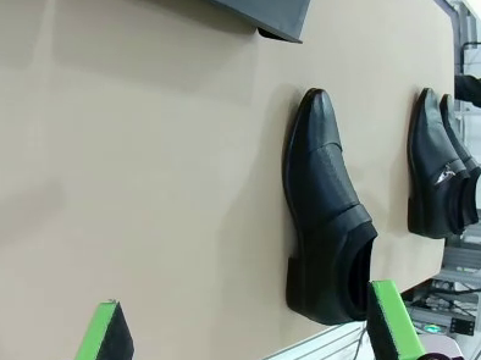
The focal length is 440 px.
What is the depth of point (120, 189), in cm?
35.2
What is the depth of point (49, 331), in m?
0.31
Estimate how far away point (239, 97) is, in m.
0.44
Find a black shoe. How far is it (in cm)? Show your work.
Location: (335, 232)
Opposite edges: (326, 92), (333, 323)
Size in pixels = sqrt((333 - 326)^2 + (323 - 92)^2) = 231 px
Physical size: about 26.3 cm
Distance from the camera = focal length * physical size / size in pixels = 440 * 26.3 / 231 = 50.1 cm
